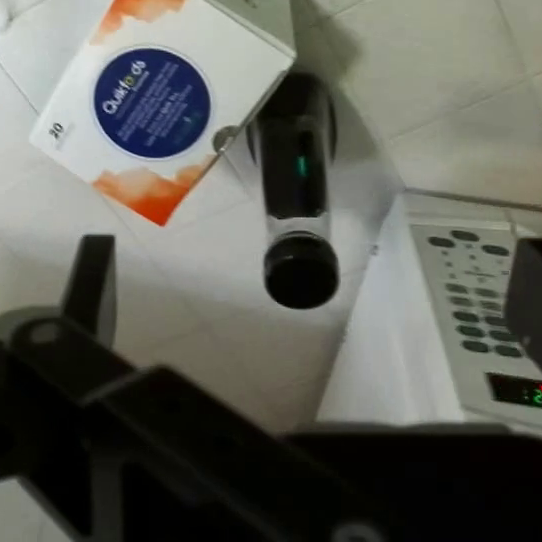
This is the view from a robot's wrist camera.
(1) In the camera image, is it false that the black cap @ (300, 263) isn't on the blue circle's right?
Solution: yes
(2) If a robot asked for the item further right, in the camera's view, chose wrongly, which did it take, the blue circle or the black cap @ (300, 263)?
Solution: the blue circle
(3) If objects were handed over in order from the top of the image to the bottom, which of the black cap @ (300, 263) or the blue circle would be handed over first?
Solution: the blue circle
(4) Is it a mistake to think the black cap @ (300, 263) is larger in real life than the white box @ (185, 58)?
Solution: yes
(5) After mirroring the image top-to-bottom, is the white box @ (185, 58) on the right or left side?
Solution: left
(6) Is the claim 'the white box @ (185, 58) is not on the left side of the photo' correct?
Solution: no
